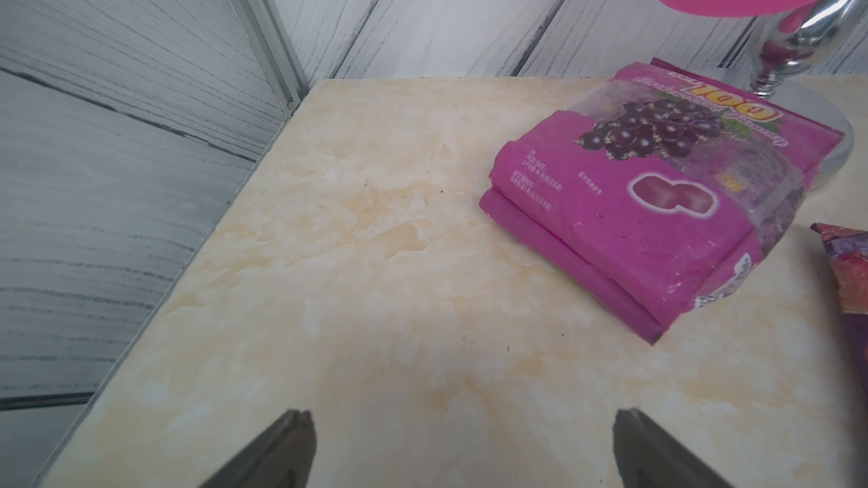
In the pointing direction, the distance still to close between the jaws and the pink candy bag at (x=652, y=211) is 8 cm.
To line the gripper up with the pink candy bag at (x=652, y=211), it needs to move 10 cm right.
